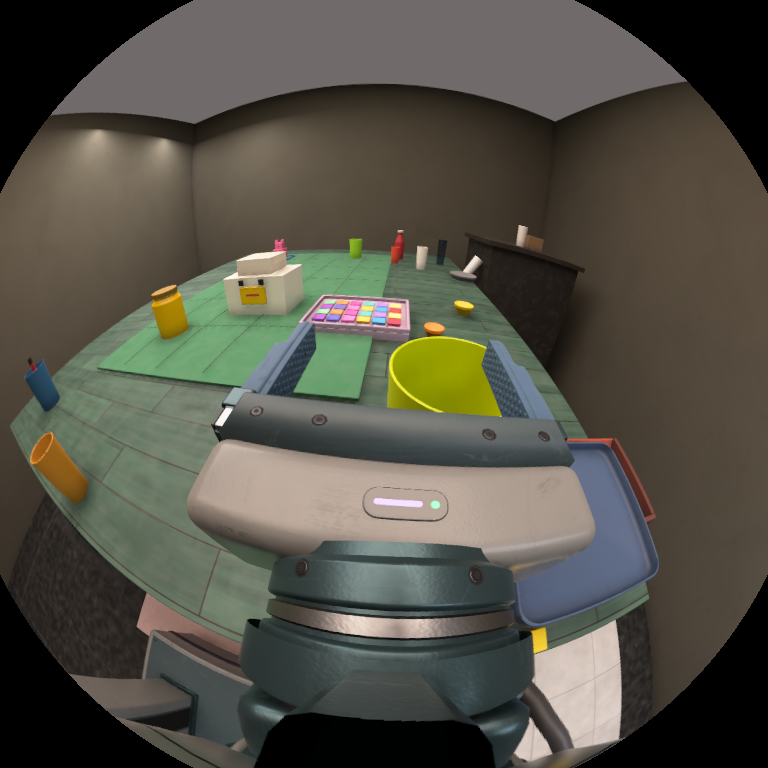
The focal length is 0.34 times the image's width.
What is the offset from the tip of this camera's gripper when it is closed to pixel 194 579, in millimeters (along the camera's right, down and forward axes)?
(-221, 243, 10)

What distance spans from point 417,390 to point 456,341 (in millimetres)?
61

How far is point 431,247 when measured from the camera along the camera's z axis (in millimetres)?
2086

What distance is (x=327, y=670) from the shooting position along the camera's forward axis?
19 millimetres

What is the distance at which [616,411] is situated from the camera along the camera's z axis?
3.507 ft

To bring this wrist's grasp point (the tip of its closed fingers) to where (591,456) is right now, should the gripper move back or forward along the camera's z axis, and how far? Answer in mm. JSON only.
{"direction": "forward", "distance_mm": 98}

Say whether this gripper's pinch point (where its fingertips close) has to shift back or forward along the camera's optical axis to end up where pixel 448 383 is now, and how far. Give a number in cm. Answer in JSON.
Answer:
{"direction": "forward", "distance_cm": 8.8}

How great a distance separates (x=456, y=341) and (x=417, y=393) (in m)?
0.064

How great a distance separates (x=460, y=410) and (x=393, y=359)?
4.34 inches

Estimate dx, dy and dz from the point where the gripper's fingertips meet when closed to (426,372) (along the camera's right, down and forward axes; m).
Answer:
(0.029, 0.015, 0.079)

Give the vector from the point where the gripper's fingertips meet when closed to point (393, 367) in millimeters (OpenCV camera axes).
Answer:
(-4, 14, 35)

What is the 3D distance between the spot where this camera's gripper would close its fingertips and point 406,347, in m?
0.048

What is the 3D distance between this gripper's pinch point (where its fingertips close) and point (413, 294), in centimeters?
84.1

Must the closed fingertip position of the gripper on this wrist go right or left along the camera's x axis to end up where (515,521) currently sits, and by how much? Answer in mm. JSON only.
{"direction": "right", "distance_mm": 20}

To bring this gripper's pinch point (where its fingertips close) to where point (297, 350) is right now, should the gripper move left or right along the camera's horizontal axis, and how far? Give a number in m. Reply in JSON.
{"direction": "left", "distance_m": 0.057}

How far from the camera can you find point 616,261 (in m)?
1.003

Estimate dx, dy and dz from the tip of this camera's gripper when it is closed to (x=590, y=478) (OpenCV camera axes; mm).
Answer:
(244, 143, 71)

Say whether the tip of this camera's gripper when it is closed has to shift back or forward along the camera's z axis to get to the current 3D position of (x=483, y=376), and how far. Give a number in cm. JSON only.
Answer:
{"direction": "forward", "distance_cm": 6.4}

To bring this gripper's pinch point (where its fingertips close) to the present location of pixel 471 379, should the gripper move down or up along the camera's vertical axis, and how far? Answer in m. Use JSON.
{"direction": "down", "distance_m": 0.022}

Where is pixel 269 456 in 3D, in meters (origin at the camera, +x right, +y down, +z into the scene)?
(-0.029, 0.019, 0.060)
